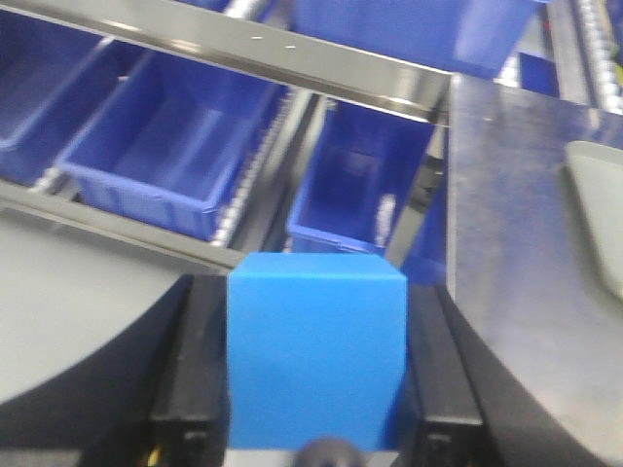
How much distance separates the camera from point column 88, row 145?
1: 523 mm
2: 274 mm
3: 997 mm
3
depth of point column 58, row 330 relative to point column 408, row 331, how much more
1: 494 mm
2: 977 mm
2
Where along the depth axis is point column 210, row 298, counting from the camera?
1: 102 mm
2: 54 mm
3: 29 mm
1
Tell me the distance from the camera to point column 111, row 158.
1: 4900 mm
2: 2316 mm
3: 1094 mm
4: 10369 mm
3
From the camera, how far is point column 490, row 211?
1: 994 mm
2: 118 mm
3: 488 mm
4: 240 mm
3
Where along the depth axis is point column 164, row 182, counting from the camera?
1: 2451 mm
2: 1670 mm
3: 1138 mm
3
Not the pixel distance, the real one: how far is point column 111, row 158 from point column 408, row 331?
1: 512 mm
2: 2364 mm
3: 1101 mm
3
